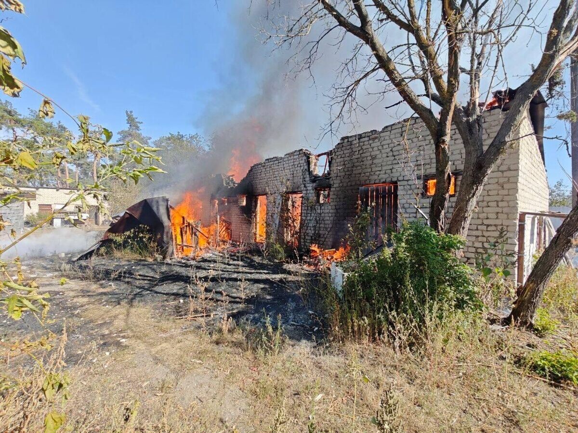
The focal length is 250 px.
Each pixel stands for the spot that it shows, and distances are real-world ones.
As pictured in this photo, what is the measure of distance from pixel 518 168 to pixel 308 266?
5.72m

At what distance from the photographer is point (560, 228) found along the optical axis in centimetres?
360

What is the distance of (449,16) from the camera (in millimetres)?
3955

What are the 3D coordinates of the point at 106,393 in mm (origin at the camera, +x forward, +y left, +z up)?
(2475, 1788, -1736)

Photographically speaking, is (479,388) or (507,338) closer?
(479,388)

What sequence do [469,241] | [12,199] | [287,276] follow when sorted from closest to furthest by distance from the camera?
[12,199] < [469,241] < [287,276]

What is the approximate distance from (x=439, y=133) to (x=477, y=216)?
2.53 metres

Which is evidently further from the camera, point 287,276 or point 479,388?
point 287,276

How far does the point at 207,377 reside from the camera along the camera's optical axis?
9.21ft

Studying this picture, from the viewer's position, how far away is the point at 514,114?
11.9 feet

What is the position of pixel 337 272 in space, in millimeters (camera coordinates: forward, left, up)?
(4816, -931, -1059)

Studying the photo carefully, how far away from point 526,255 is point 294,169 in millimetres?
7548

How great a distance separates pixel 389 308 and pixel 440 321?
0.66 m

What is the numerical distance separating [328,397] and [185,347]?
198cm

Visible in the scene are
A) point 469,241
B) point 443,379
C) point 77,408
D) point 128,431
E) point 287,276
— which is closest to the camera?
point 128,431

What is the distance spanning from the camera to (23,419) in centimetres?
159

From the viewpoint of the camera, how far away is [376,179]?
24.4 feet

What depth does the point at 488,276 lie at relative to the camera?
3.93 meters

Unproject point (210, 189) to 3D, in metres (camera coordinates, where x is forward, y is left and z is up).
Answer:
(14.80, 4.61, 1.56)

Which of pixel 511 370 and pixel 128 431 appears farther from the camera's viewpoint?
pixel 511 370

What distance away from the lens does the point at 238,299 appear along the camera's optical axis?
5.23m

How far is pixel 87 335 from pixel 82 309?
124cm

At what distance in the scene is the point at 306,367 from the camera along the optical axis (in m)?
2.98
